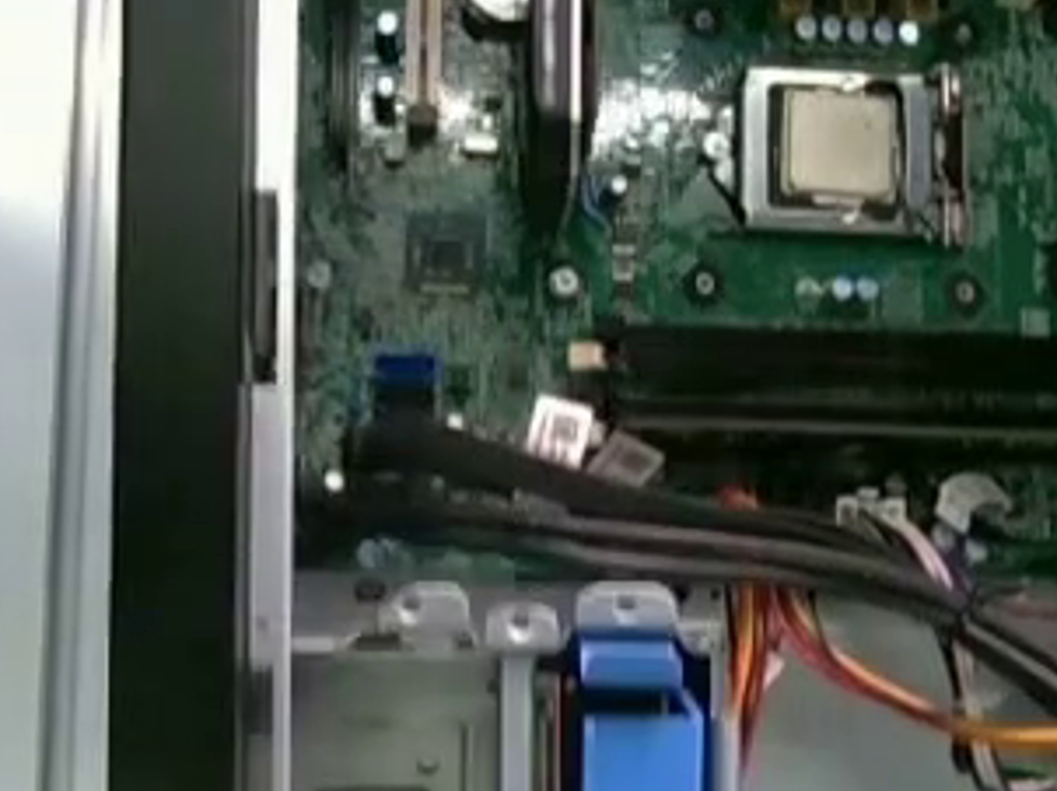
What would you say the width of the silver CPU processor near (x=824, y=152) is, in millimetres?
62 mm
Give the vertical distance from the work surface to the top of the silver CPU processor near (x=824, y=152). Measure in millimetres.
22 mm
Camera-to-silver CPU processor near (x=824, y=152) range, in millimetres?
380 mm
